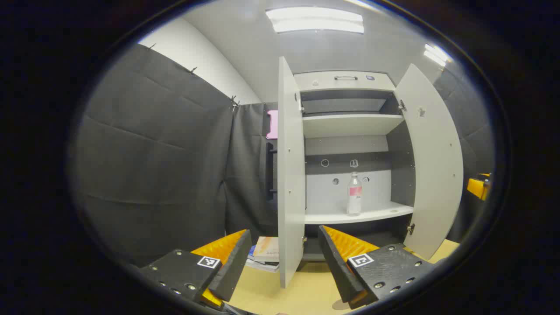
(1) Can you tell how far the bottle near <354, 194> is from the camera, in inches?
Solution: Close to 19.1 inches.
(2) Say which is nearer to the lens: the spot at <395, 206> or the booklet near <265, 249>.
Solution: The spot at <395, 206> is nearer the lens.
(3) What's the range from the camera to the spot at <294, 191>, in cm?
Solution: That's 31.4 centimetres.
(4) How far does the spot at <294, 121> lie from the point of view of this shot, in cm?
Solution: 36.8 centimetres from the camera.
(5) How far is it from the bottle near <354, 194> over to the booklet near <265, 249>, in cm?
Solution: approx 56.9 centimetres
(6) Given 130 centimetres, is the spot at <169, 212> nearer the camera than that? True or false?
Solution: True.
